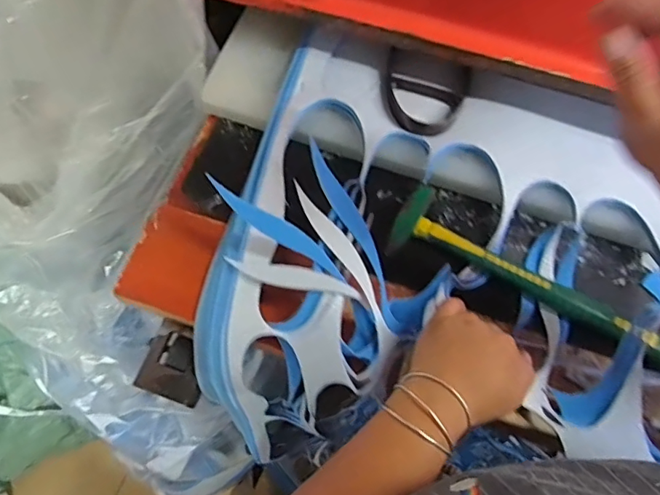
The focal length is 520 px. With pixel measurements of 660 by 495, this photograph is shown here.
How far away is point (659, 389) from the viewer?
512 millimetres

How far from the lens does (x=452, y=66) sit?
0.573 m

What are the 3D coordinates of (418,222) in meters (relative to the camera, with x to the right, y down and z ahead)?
(0.098, -0.028, 0.575)

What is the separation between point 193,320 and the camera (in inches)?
21.23

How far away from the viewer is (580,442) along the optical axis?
0.439 m

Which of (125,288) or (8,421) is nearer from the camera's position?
(125,288)

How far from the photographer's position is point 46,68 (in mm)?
640

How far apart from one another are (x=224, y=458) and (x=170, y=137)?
0.811 meters

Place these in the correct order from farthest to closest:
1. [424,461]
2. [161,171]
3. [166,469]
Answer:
[166,469] > [161,171] > [424,461]

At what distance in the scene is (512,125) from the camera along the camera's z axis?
673 mm

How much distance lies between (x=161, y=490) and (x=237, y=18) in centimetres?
109.2

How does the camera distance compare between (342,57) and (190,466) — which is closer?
(342,57)

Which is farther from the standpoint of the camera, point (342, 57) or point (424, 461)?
point (342, 57)

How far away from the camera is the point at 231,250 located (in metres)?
0.534

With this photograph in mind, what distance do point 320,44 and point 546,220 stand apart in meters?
0.330

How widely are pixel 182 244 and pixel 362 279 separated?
8.17 inches

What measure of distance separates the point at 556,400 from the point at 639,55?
29.3 centimetres

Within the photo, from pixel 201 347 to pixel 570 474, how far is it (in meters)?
0.361

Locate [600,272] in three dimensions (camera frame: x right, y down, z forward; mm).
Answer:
(298, 28, 573)

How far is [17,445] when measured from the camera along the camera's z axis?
1.204m

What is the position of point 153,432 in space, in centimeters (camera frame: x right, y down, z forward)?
(-34.1, 35.9, 100.7)

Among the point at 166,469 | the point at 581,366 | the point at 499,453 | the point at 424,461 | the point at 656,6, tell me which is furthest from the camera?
the point at 166,469

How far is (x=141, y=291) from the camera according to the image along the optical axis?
54.4cm
